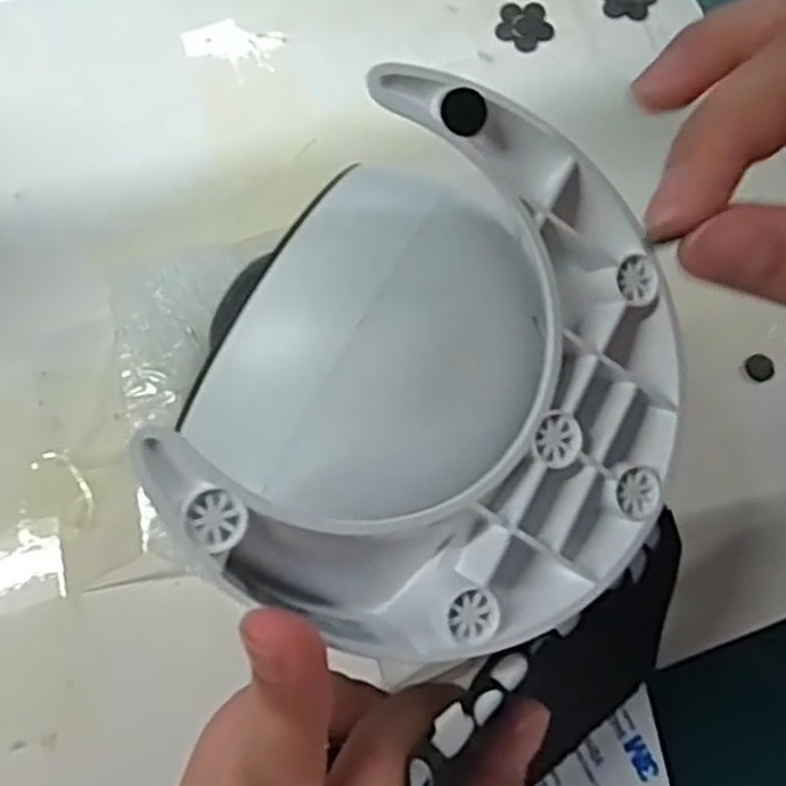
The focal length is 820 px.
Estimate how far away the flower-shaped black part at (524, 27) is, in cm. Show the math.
Edges: (494, 29), (554, 29)
Real span ≈ 2.8 cm
Apparent span = 554 − 494 = 60 px
Distance = focal length × real span ÷ apparent span = 820 × 2.8 ÷ 60 = 38.3 cm
